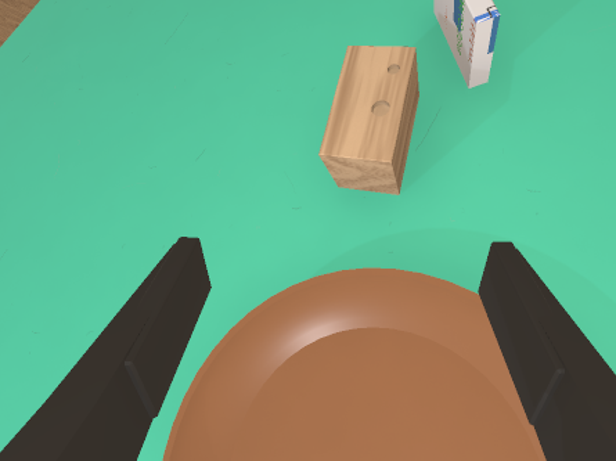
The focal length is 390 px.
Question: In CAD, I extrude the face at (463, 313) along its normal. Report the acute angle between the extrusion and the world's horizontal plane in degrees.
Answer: Roughly 54 degrees

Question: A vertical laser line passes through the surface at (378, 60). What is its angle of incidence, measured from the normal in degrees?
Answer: Roughly 0 degrees

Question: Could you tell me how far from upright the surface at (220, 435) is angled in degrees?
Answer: Roughly 62 degrees

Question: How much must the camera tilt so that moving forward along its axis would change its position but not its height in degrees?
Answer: Roughly 65 degrees

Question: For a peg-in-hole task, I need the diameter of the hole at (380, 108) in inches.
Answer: Roughly 0.4 inches

